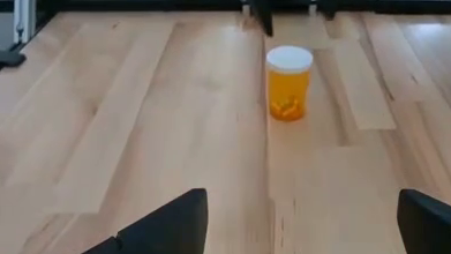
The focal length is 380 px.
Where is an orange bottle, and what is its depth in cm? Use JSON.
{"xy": [290, 83], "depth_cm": 36.1}
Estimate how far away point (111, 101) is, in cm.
41.9
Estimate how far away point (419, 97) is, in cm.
43.1
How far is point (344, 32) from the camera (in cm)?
55.8
